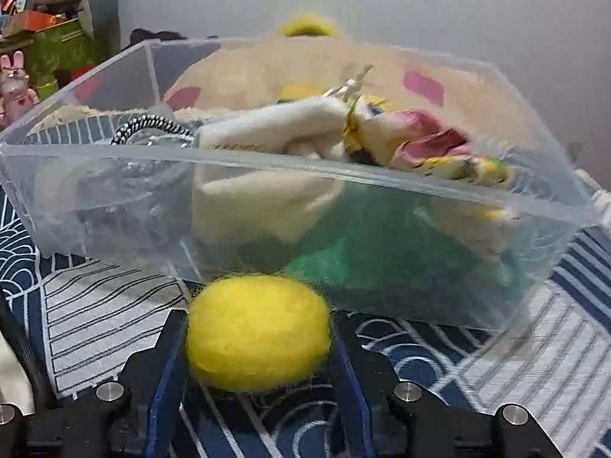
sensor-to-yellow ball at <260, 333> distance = 3.8 in.
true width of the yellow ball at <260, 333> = 1.6 in.
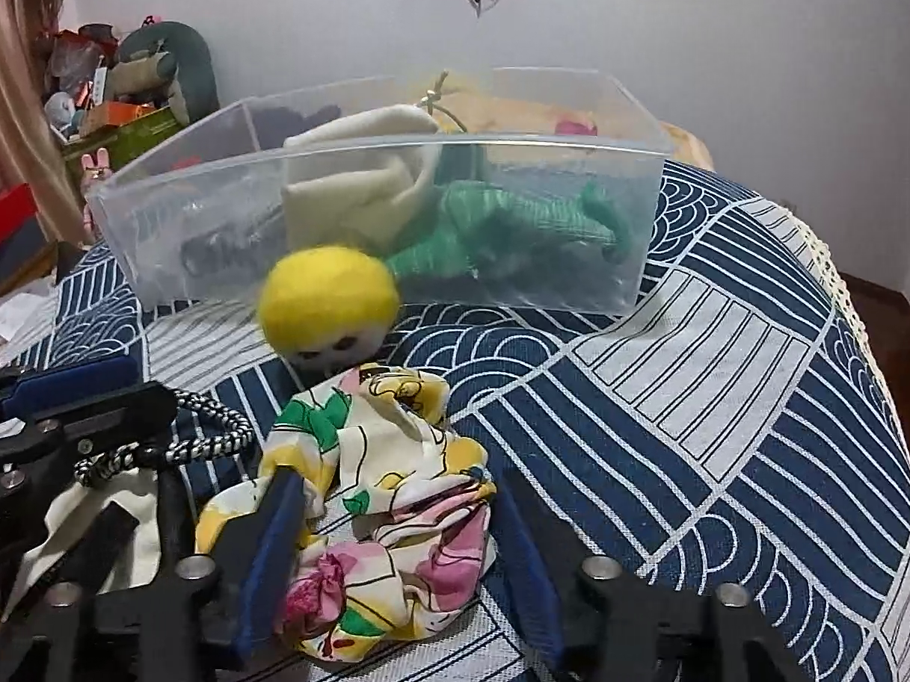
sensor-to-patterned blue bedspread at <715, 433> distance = 4.7 in.
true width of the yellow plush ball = 1.7 in.
